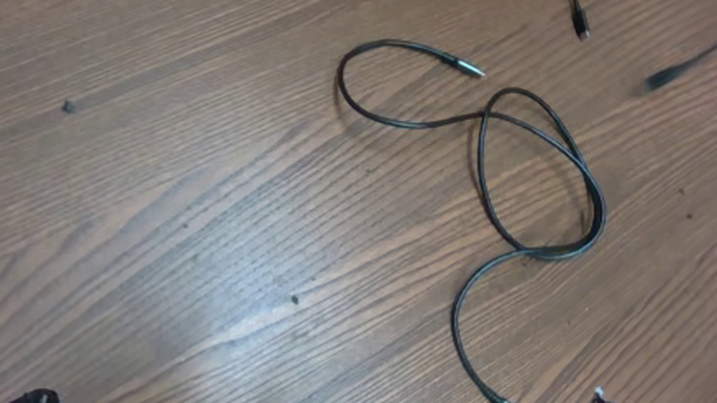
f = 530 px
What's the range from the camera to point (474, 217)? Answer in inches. Approx. 18.6 in
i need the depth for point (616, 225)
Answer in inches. Approx. 20.2 in
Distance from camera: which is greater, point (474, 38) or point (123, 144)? Point (474, 38)
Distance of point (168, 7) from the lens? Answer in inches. Approx. 17.7 in
